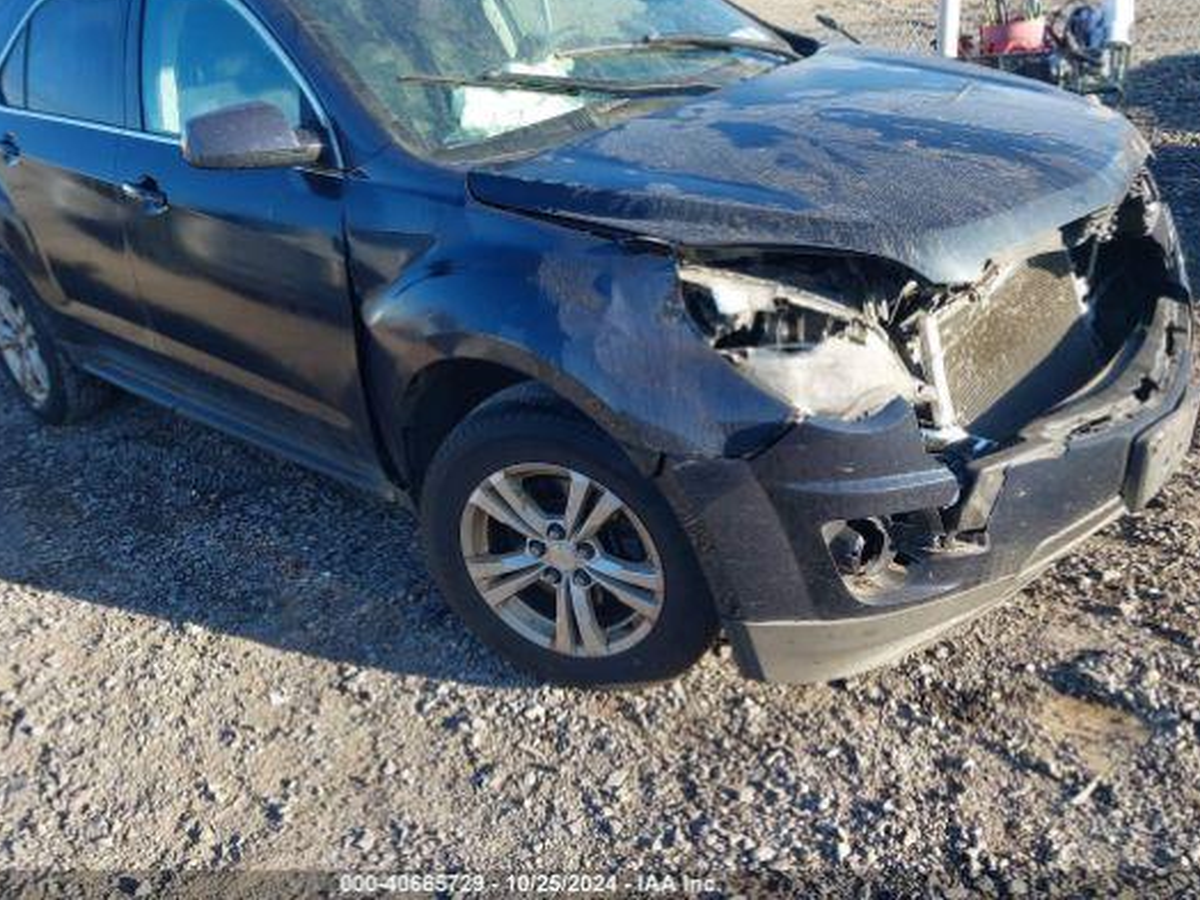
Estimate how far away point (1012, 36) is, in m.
6.441
